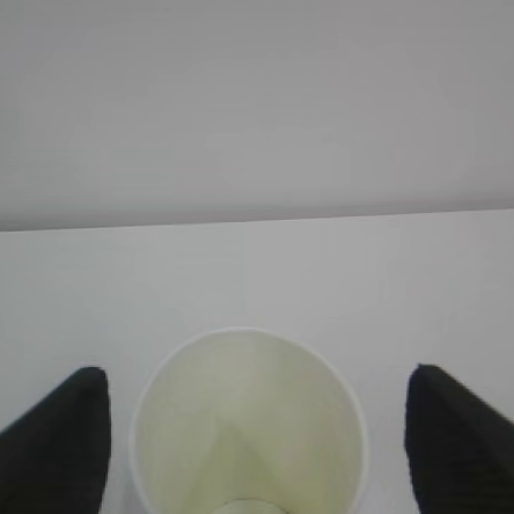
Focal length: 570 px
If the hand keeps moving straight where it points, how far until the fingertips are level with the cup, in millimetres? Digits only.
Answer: 117
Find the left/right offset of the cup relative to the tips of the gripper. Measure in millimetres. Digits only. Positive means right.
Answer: -3
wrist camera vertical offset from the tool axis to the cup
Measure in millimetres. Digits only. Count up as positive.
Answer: -105
